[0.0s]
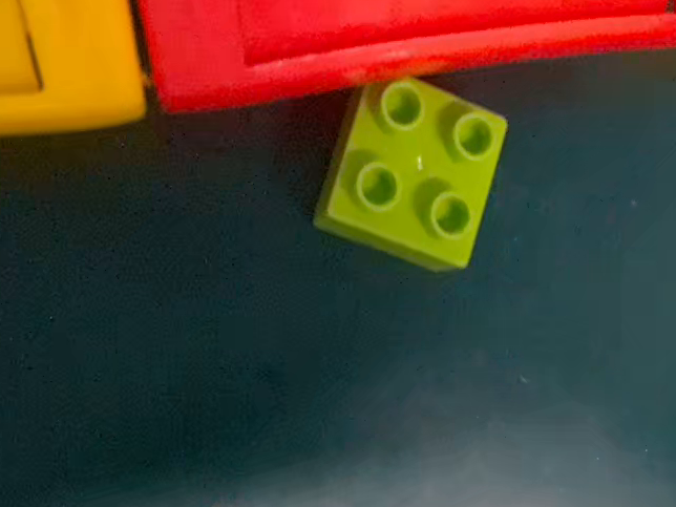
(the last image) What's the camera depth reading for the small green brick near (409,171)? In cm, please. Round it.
Around 15cm
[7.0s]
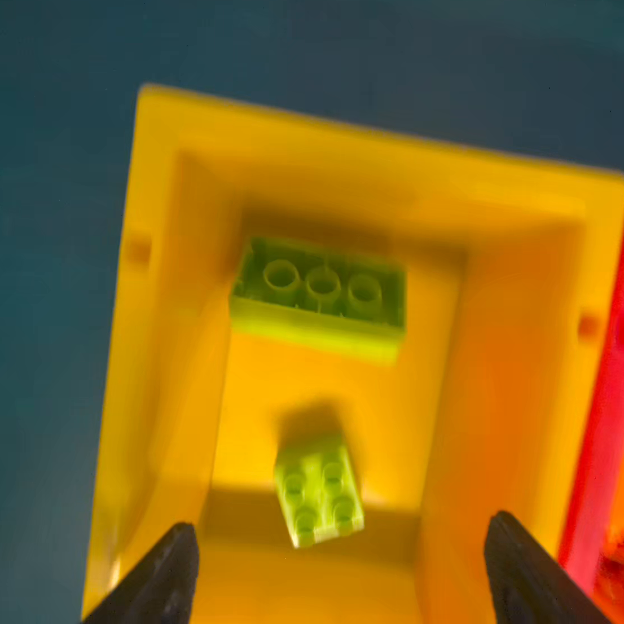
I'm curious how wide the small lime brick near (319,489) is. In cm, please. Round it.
Around 3cm
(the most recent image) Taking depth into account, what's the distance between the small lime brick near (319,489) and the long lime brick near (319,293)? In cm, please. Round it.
Around 8cm
